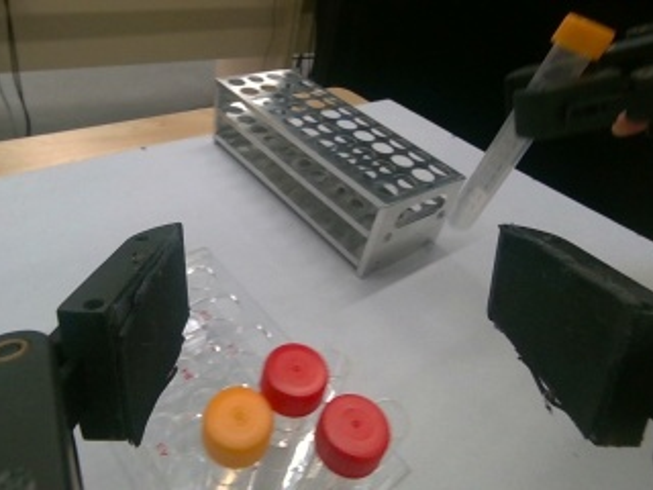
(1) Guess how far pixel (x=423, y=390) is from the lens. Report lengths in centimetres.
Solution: 29.4
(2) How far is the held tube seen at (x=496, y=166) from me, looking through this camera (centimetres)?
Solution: 22.0
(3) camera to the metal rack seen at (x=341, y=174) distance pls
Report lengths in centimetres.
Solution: 34.7
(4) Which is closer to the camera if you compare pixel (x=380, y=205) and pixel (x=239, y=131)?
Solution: pixel (x=380, y=205)
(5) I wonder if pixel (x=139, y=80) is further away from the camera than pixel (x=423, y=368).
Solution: Yes.
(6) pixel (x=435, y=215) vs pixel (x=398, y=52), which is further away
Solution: pixel (x=398, y=52)
